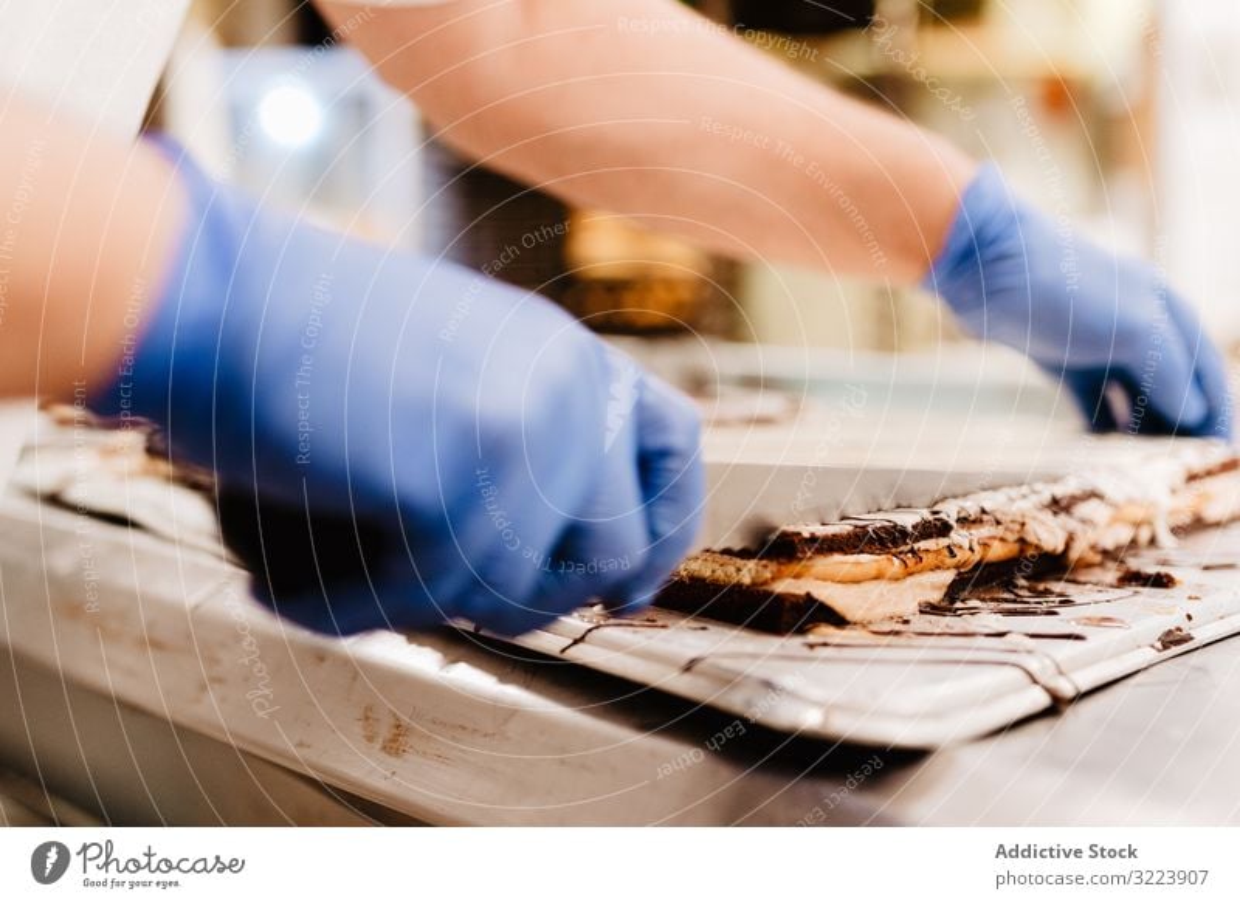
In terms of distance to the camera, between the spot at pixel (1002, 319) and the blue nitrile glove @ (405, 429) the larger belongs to the spot at pixel (1002, 319).
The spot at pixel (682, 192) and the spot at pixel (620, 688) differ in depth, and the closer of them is the spot at pixel (620, 688).
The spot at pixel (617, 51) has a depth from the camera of 368 millimetres.
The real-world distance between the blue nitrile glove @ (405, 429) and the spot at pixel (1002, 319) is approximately 193 millimetres.
